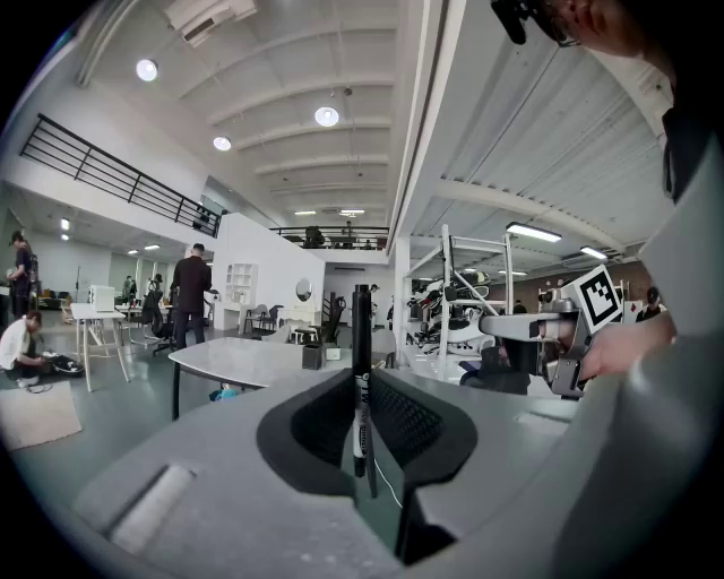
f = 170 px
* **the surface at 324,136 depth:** 15ft.
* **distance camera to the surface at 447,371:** 6ft.
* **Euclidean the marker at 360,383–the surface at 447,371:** 7ft.
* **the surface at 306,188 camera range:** 23ft.
